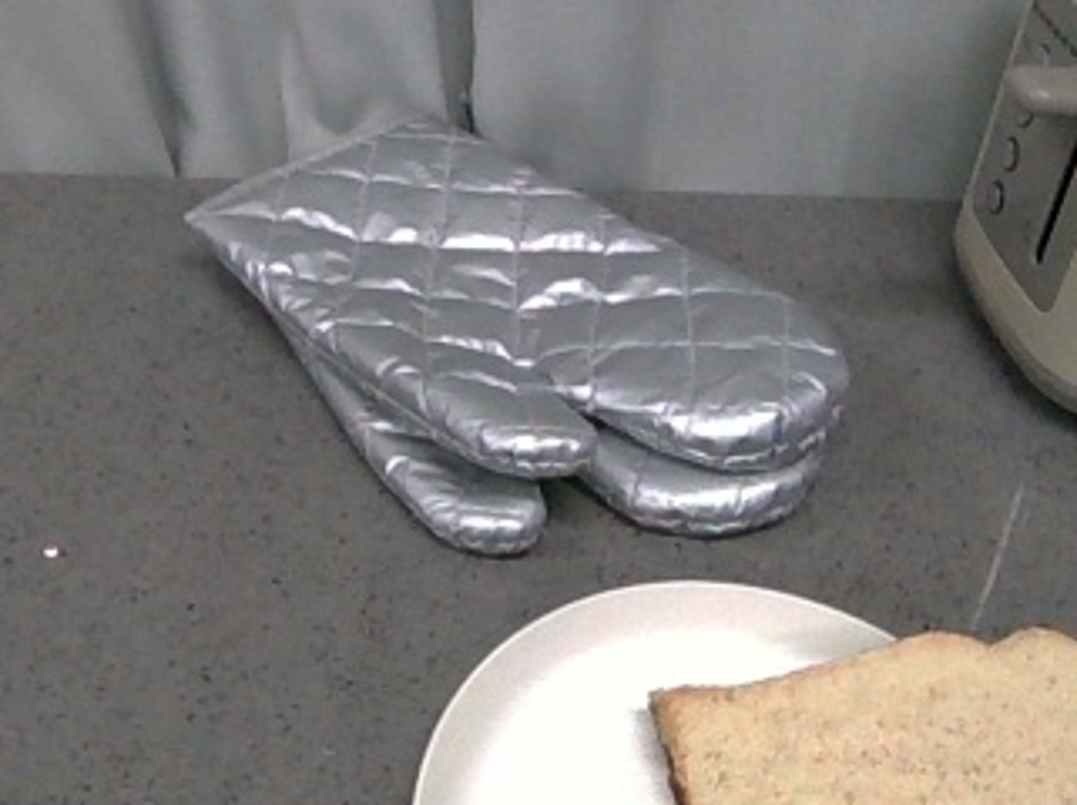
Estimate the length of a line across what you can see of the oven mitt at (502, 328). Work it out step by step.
Real size ≈ 28.0 cm
Edge pixels: (231, 188), (807, 486)
Size in the image = sqrt((807 - 231)^2 + (486 - 188)^2) = 649 px
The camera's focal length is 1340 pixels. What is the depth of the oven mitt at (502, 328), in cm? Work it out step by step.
Distance from the camera = focal length * real size / size in the image = 1340 * 28.0 / 649 = 57.8 cm
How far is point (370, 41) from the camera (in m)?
0.646
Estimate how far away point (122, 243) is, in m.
0.642
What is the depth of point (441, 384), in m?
0.487
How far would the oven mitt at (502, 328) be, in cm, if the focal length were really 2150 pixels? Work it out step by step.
Distance from the camera = focal length * real size / size in the image = 2150 * 28.0 / 649 = 92.8 cm
